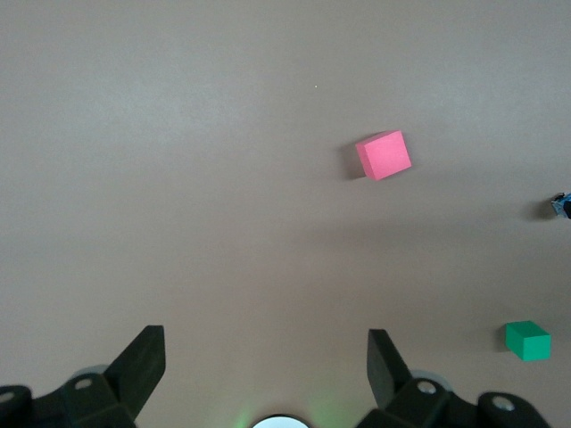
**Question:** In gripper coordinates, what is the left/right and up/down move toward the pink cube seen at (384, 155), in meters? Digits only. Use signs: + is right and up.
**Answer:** 0.156, 0.125

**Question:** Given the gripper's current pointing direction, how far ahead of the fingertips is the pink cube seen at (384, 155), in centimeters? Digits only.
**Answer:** 37.7

